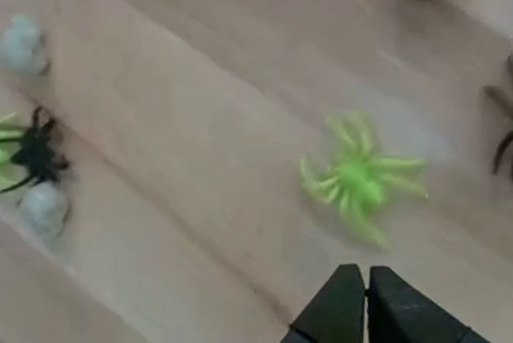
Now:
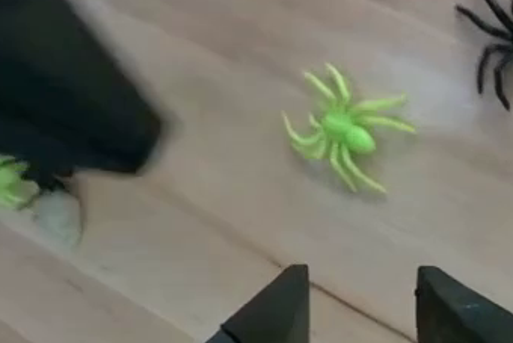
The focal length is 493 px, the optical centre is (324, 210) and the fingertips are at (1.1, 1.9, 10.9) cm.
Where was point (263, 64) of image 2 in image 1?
[290, 102]
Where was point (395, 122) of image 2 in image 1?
[410, 182]
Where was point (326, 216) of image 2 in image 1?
[323, 259]
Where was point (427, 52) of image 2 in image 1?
[451, 122]
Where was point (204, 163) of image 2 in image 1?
[207, 186]
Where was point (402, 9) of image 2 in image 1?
[434, 78]
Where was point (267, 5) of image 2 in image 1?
[304, 47]
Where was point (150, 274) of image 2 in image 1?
[131, 283]
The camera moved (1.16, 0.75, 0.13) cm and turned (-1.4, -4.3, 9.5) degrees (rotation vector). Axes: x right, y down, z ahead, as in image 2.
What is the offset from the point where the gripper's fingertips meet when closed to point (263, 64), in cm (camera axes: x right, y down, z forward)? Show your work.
In image 1: (290, 102)
Lens distortion: small
Without the rotation = (290, 102) rotated by (1.4, 4.3, -9.5) degrees = (308, 94)
Disparity in x = 308 - 263 = 45 px
Pixels from centre = 308 - 324 = -16 px
Depth = (focal length * move right - pixels from centre * move ahead) / disparity = (493 * 1.16 - (-16) * 0.13) / 45 = (571.88 - (-2.08)) / 45 = 573.96 / 45 = 12.8 cm
Right of the camera = (x - centre x) * depth / focal length = (263 - 324) * 12.8 / 493 = -1.6 cm
Down from the camera = (y - centre y) * depth / focal length = (64 - 210) * 12.8 / 493 = -3.8 cm
From the fingertips = (right, down, depth) - fingertips = (-1.6, -3.8, 12.8) - (1.1, 1.9, 10.9) = (-2.7, -5.7, 1.9) cm
Would closing now pinch that exact spot? no
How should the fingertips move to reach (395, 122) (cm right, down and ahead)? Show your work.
In image 1: (410, 182)
Lens distortion: small
Without the rotation = (410, 182) rotated by (1.4, 4.3, -9.5) degrees = (442, 152)
Disparity in x = 442 - 395 = 47 px
Pixels from centre = 442 - 324 = 118 px
Depth = (focal length * move right - pixels from centre * move ahead) / disparity = (493 * 1.16 - 118 * 0.13) / 47 = (571.88 - 15.34) / 47 = 556.54 / 47 = 11.8 cm
Right of the camera = (x - centre x) * depth / focal length = (395 - 324) * 11.8 / 493 = 1.7 cm
Down from the camera = (y - centre y) * depth / focal length = (122 - 210) * 11.8 / 493 = -2.1 cm
From the fingertips = (right, down, depth) - fingertips = (1.7, -2.1, 11.8) - (1.1, 1.9, 10.9) = (0.6, -4.0, 0.9) cm
Would closing now pinch that exact spot? no
